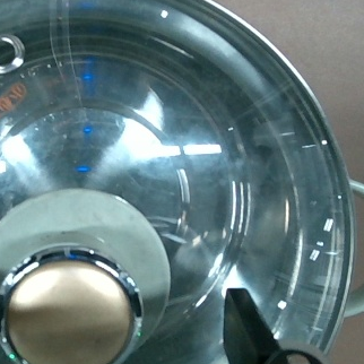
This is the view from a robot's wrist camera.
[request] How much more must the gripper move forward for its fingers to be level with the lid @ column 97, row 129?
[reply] 0.9 cm
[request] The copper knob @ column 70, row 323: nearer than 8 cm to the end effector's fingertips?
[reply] Yep
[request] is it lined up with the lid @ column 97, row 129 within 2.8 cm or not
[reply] Nope
